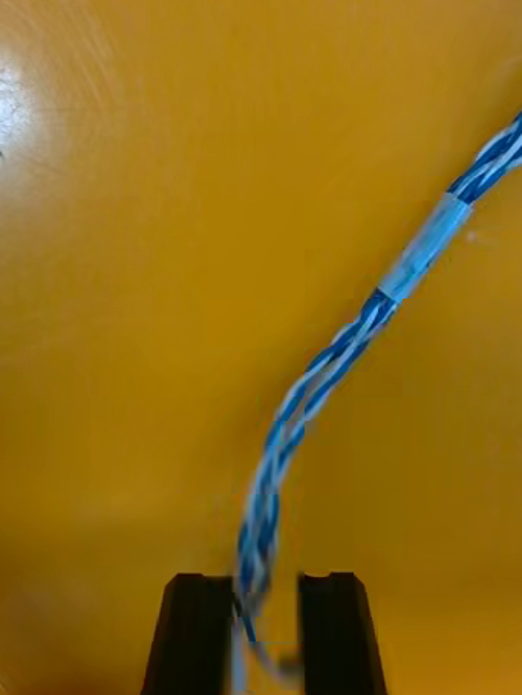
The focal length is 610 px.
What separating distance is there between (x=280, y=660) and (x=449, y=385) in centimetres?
8.1

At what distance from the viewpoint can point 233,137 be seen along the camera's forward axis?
0.10 m

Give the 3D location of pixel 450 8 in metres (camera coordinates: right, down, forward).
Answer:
(0.029, -0.052, 0.088)

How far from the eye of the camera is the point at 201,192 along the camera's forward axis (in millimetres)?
102

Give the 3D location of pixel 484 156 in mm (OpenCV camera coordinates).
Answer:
(37, -31, 96)

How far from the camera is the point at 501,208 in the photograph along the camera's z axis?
10.1 centimetres

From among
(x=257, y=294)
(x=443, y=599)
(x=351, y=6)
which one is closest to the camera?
(x=351, y=6)

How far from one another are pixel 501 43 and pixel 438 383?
0.197 feet

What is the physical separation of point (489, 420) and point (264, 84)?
0.248ft

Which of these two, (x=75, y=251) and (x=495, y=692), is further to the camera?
(x=495, y=692)

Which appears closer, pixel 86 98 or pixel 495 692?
pixel 86 98

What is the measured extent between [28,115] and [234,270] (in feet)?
0.14

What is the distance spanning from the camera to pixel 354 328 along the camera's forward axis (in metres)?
0.11

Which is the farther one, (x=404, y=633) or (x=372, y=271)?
(x=404, y=633)

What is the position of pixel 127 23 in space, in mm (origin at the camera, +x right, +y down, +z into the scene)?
(-21, -51, 90)

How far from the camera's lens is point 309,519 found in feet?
0.43

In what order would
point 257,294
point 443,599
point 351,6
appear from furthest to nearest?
1. point 443,599
2. point 257,294
3. point 351,6

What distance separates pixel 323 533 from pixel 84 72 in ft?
0.33

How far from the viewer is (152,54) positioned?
9.2 centimetres

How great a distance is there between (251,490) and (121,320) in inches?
1.76

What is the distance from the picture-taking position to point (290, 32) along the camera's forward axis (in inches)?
3.56

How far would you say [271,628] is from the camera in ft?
0.47

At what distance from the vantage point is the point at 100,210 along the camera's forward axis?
4.06 inches
